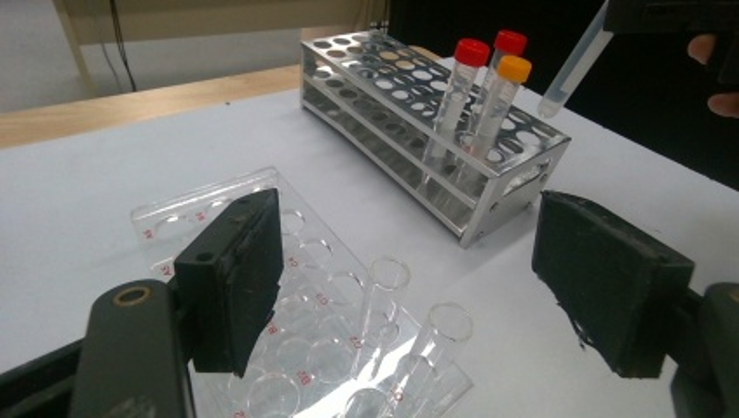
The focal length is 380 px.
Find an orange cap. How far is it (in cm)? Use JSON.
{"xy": [515, 67], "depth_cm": 24.8}
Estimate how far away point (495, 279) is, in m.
0.275
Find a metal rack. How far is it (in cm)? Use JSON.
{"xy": [373, 82], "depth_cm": 32.3}
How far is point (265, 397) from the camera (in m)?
0.131
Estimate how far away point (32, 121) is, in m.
0.370
